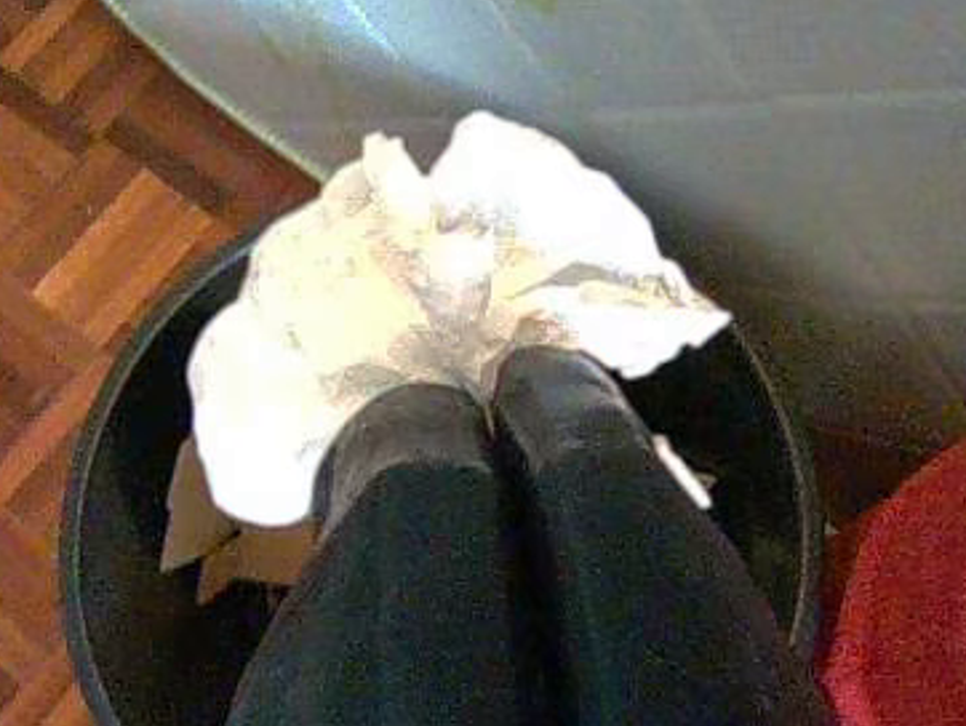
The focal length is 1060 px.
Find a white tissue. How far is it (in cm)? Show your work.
Pixel: (409, 276)
Endpoints: (191, 388), (631, 202)
Size in the image = √((631 − 191)² + (388 − 202)²) = 478 px
Actual size ≈ 5.5 cm
Distance from the camera = focal length × actual size ÷ size in the image = 1060 × 5.5 ÷ 478 = 12.2 cm
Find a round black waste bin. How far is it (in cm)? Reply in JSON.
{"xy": [142, 697], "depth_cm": 40.4}
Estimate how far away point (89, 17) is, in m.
0.826
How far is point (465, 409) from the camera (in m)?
0.093
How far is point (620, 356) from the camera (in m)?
0.117
